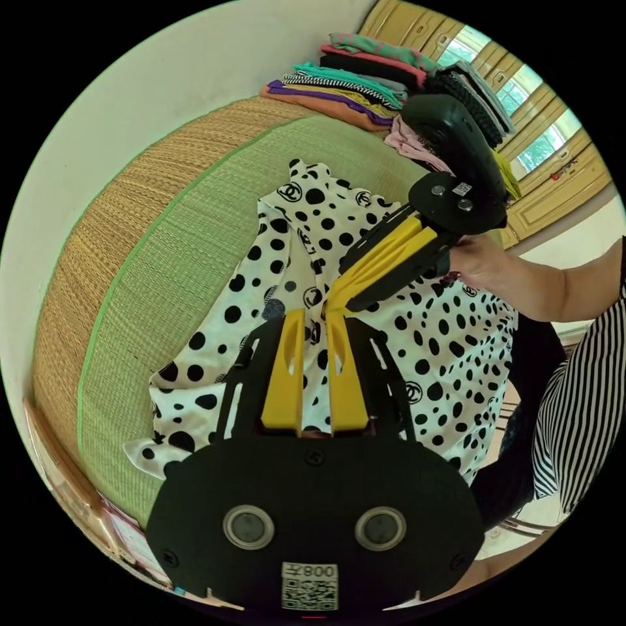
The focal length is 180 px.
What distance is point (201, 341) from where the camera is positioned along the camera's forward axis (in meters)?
0.184

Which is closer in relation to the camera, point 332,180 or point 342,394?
point 342,394

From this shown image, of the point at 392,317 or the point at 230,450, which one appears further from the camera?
the point at 392,317

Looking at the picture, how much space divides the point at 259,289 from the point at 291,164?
243mm

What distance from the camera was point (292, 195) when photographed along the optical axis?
0.771ft

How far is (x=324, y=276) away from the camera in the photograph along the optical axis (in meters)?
0.232

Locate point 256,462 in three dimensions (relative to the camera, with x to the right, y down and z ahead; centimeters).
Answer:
(-1.9, 4.4, 4.5)

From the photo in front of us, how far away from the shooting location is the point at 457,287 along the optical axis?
28.3 centimetres

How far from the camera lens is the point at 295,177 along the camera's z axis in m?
0.236

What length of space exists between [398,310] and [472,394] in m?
0.231

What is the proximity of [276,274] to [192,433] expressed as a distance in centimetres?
22.0

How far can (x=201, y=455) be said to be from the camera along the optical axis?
0.044 m

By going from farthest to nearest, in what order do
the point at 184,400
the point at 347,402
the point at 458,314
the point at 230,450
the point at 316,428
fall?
the point at 458,314
the point at 316,428
the point at 184,400
the point at 347,402
the point at 230,450

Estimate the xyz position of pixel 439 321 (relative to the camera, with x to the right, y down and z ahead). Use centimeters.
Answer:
(20.6, 0.5, 26.4)

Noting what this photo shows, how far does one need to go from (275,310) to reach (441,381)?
0.267m

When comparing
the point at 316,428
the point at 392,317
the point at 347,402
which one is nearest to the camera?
the point at 347,402

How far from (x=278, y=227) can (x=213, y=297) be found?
0.129m

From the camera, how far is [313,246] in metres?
0.238

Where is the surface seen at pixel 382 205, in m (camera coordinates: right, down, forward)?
(0.118, -0.201, 0.277)

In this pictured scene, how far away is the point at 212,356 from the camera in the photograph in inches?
7.33

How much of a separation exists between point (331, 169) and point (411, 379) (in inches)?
15.70

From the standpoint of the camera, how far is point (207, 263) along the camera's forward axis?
0.208 m

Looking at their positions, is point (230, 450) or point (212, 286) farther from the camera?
point (212, 286)
